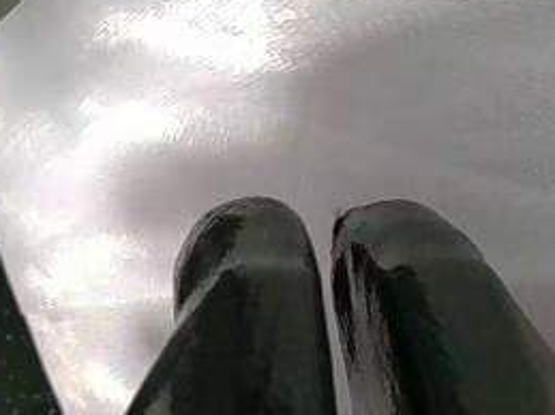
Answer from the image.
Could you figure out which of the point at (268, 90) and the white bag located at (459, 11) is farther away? The point at (268, 90).
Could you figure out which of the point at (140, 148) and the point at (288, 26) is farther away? The point at (140, 148).
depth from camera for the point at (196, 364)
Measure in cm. ~6.6 cm.
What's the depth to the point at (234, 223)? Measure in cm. ~8.4 cm.
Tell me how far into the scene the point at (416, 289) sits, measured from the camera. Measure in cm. ~7.3 cm.
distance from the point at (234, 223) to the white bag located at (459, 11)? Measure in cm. ~4.7 cm.
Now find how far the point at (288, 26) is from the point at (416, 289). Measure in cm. ~8.1 cm.
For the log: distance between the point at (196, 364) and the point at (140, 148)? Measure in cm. ~13.4 cm.
